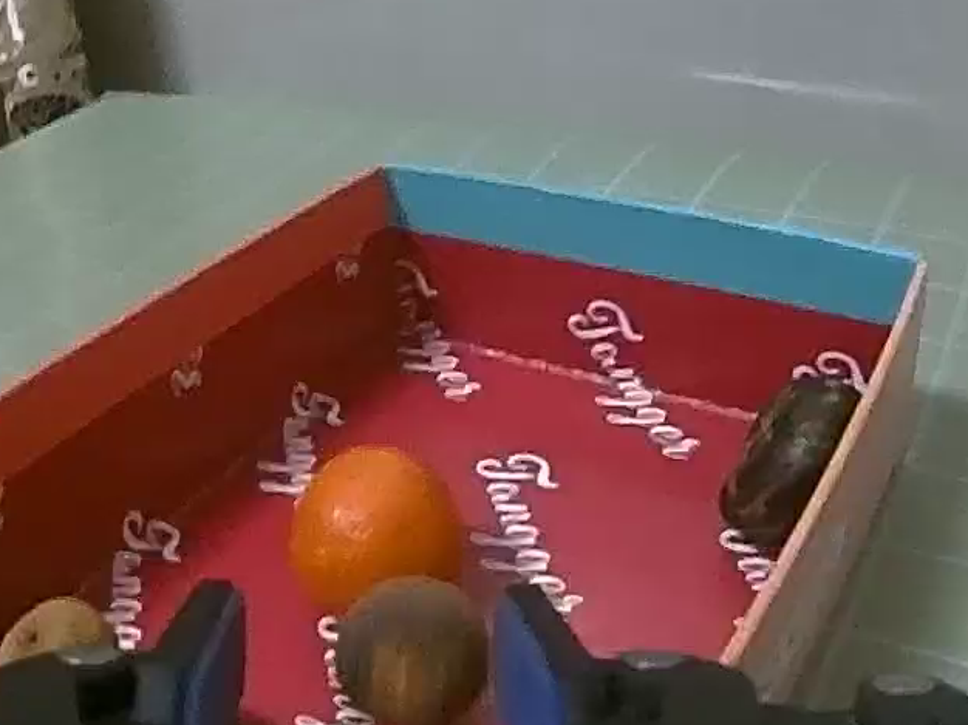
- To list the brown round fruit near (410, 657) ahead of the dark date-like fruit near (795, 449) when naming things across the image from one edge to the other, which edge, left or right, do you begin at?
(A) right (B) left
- B
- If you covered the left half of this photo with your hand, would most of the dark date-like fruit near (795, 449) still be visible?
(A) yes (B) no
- A
